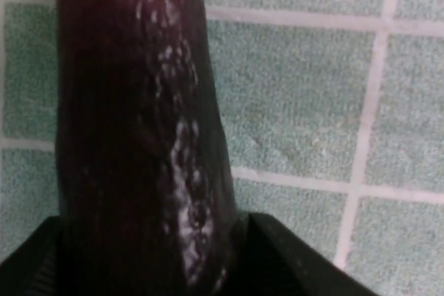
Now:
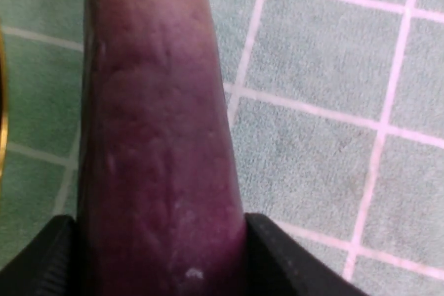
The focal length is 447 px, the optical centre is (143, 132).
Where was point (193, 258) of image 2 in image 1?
moved
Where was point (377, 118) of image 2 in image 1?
out of view
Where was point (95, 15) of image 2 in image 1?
moved
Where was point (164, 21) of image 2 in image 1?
moved
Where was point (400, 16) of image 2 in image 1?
out of view
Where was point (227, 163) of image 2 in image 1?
moved
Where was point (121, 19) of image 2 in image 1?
moved
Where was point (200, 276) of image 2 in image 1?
moved
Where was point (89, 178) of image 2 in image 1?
on the gripper
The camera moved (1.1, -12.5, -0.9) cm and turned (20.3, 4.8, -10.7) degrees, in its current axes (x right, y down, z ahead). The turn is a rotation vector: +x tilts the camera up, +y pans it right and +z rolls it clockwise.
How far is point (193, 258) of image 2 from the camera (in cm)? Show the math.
Same point in image 1: it moved, so can't triangulate
Estimated depth ~ 9.0 cm
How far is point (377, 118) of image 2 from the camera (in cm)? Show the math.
Same point in image 1: out of view, so can't triangulate
Estimated depth ~ 16.2 cm
